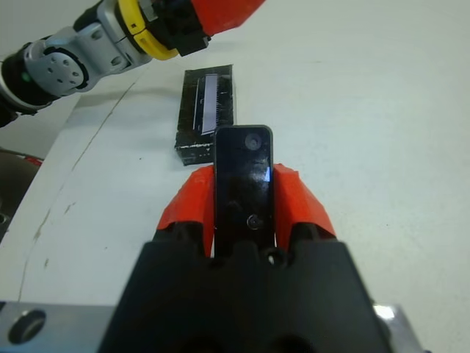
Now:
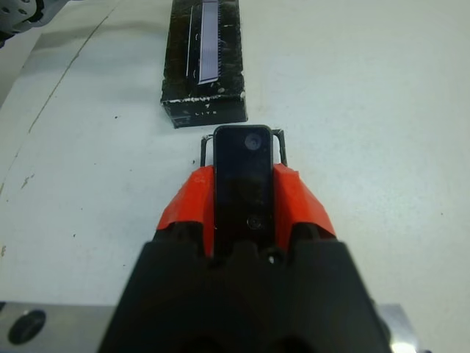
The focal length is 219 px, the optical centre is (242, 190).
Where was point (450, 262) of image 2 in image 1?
[399, 264]
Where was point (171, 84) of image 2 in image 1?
[182, 135]
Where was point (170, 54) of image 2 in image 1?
[182, 114]
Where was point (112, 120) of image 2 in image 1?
[137, 161]
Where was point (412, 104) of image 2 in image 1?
[367, 143]
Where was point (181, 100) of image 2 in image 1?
[189, 146]
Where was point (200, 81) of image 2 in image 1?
[202, 133]
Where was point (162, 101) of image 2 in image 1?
[175, 147]
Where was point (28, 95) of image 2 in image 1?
[71, 143]
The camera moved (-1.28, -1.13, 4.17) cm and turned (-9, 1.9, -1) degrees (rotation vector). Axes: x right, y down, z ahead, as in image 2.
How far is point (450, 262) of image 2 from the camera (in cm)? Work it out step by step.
In image 1: (399, 264)
Lens distortion: too large to triangulate
Depth by eye ≈ 12.0 cm
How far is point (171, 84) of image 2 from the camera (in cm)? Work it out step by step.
In image 1: (182, 135)
Lens distortion: small
With the camera's turn undone = (182, 135) rotated by (9, -1.9, 1) degrees = (172, 95)
Shift in y = 95 − 84 = 11 px
Pixels from centre = 95 − 190 = -95 px
Depth = (focal length × move down − pixels from centre × move ahead) / shift = (219 × (-1.13) − (-95) × 4.17) / 11 = (-247.47 − (-396.15)) / 11 = 148.68 / 11 = 13.5 cm
